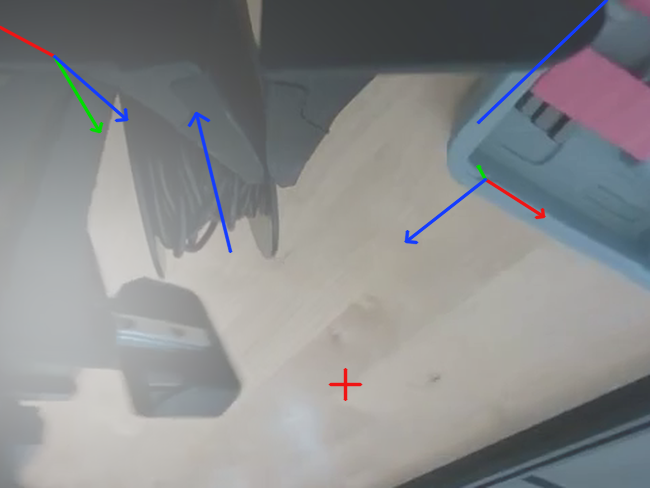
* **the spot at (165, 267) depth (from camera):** 8.2 inches.
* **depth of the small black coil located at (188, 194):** 4.9 inches.
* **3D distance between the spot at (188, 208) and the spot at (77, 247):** 1.3 inches.
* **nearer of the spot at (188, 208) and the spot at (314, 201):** The spot at (188, 208).
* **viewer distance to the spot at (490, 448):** 12.6 inches.
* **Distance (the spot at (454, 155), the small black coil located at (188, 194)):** 3.3 inches.
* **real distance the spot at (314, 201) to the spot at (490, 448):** 9.7 inches.
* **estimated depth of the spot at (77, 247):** 3.9 inches.
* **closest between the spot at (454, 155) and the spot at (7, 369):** The spot at (7, 369).
